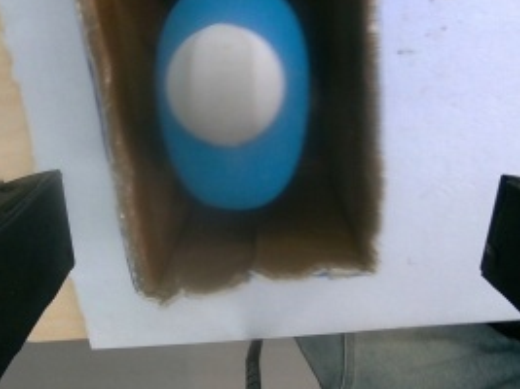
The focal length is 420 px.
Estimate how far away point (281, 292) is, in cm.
34.4
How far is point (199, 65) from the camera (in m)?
0.113
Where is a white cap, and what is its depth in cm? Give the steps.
Pixel: (226, 76)
Edges: (183, 42), (268, 128)
Size in pixels = sqrt((268 - 183)**2 + (128 - 42)**2) = 121 px
Physical size ~ 3.3 cm
Distance = focal length * physical size / size in pixels = 420 * 3.3 / 121 = 11.5 cm
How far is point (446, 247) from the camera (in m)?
0.325
